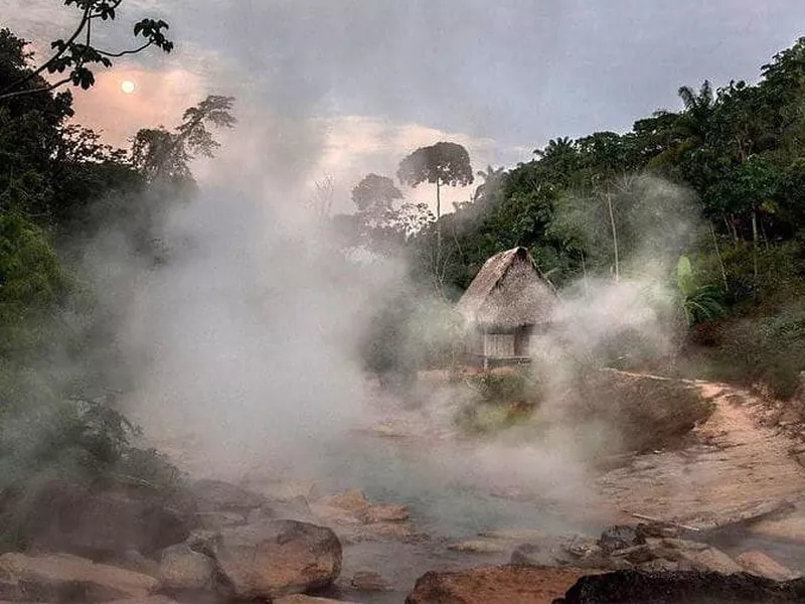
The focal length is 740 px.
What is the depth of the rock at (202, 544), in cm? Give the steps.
Opposite edges: (185, 541), (218, 541)
Real size ≈ 28.4 cm
Size in pixels = 218 − 185 = 33 px
Depth = focal length × real size ÷ size in pixels = 740 × 28.4 ÷ 33 = 636.8 cm
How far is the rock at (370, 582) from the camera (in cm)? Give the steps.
Opposite edges: (349, 583), (390, 583)
Real size ≈ 35.7 cm
Size in pixels = 390 − 349 = 41 px
Depth = focal length × real size ÷ size in pixels = 740 × 35.7 ÷ 41 = 644.3 cm
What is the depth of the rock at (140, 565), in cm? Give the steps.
Opposite edges: (121, 555), (156, 568)
Real size ≈ 30.8 cm
Size in pixels = √((156 − 121)² + (568 − 555)²) = 37 px
Depth = focal length × real size ÷ size in pixels = 740 × 30.8 ÷ 37 = 616.0 cm
